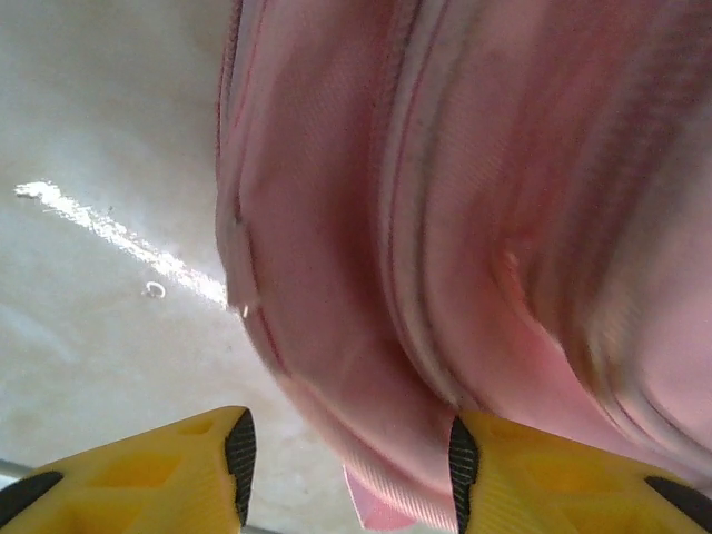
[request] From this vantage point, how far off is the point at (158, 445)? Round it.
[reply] The depth is 7 centimeters.
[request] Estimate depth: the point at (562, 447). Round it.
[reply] It's roughly 7 centimeters from the lens.
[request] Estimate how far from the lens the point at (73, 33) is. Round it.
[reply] Depth: 11 centimeters.
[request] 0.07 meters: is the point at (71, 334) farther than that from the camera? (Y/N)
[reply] Y
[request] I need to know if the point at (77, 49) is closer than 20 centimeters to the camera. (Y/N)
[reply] Y
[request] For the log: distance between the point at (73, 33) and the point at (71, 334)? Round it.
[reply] Roughly 9 centimeters in a straight line.
